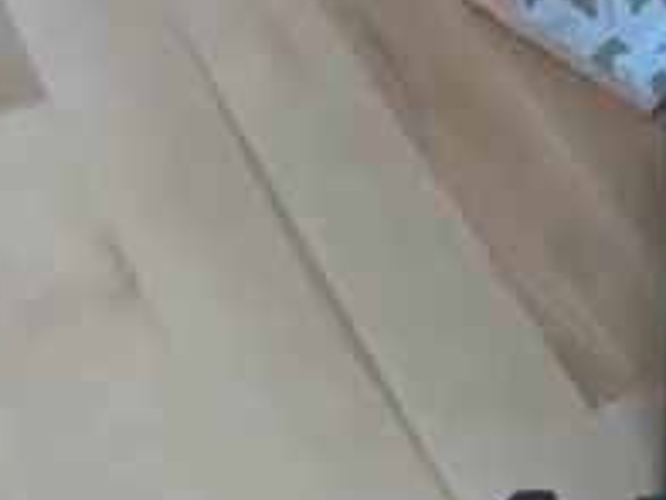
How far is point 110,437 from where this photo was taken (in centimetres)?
25.8

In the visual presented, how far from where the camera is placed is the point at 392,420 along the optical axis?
265mm

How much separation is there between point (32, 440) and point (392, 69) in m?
0.15

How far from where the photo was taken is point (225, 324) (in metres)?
0.28

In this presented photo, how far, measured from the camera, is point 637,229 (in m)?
0.31

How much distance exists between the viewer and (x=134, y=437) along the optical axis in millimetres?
259

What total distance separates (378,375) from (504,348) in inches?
1.34

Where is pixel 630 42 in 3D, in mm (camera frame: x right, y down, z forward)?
(96, -66, 348)

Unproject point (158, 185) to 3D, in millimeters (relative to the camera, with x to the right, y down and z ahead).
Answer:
(-45, -16, 306)

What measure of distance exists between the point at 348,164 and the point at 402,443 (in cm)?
8.9

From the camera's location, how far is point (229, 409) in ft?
0.87

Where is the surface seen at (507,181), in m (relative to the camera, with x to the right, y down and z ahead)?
(0.051, -0.019, 0.317)

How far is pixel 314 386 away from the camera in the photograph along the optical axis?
270 mm

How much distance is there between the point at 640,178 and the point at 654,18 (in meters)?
0.07

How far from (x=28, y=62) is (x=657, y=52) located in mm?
189

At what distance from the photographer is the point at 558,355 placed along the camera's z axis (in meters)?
0.28

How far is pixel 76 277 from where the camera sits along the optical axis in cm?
28.6

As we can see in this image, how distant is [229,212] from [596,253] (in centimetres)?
10.1
